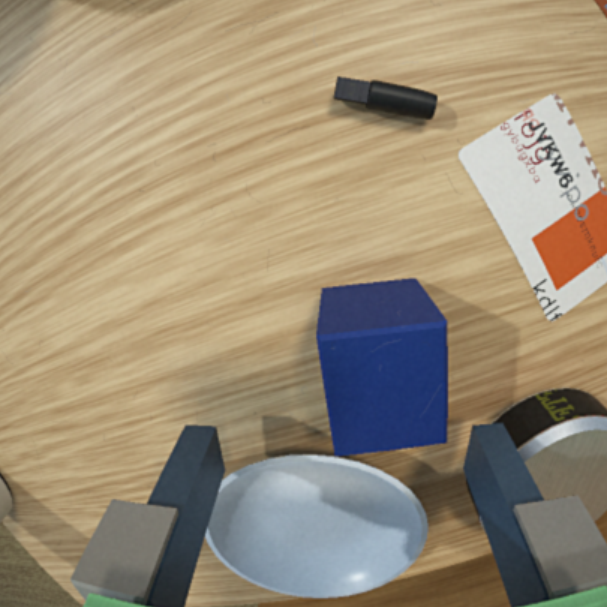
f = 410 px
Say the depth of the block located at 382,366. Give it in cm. ~11cm
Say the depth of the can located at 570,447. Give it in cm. ~14cm
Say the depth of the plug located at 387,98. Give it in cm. ~13cm
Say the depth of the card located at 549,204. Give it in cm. ~14cm
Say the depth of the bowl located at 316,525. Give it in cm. ~20cm
